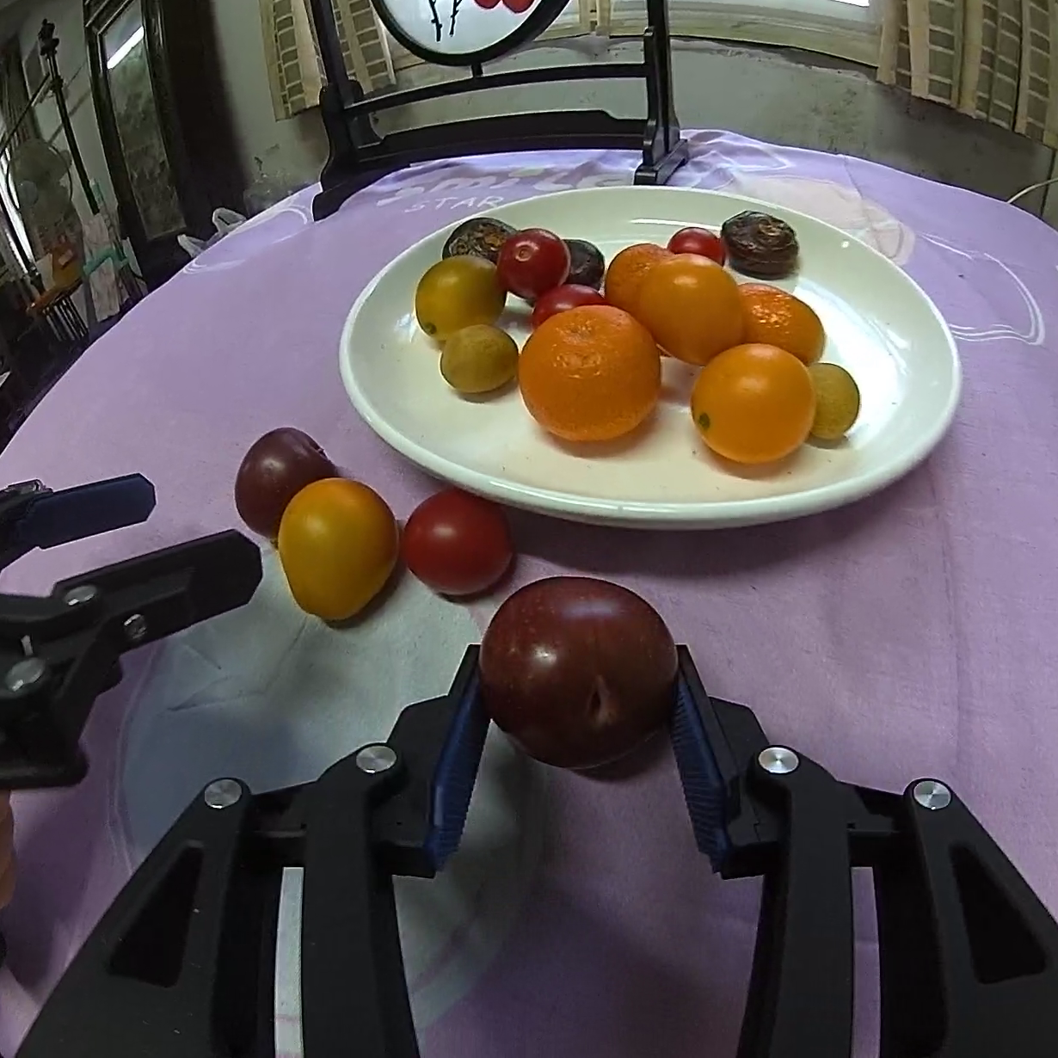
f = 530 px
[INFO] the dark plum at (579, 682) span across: 4 centimetres.
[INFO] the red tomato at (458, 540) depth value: 14 centimetres.
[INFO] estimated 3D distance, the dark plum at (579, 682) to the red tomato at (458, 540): 6 centimetres.
